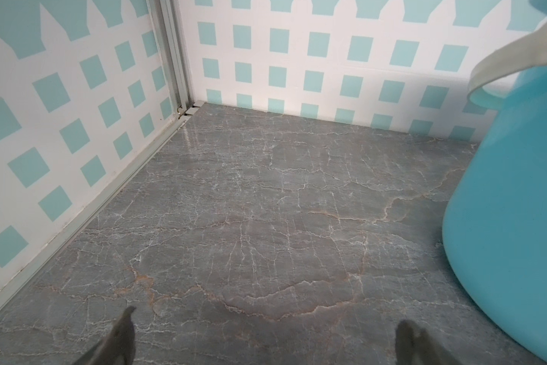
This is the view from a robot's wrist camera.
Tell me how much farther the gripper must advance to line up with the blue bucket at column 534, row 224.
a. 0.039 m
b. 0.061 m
b
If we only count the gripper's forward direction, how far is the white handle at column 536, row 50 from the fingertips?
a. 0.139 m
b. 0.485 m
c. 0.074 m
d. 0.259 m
c
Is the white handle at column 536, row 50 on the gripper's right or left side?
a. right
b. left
a
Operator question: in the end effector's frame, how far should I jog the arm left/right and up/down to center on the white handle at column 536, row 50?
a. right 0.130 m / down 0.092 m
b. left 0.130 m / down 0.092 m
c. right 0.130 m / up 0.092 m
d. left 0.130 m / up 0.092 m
c
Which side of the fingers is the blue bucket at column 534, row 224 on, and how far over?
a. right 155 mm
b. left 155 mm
a
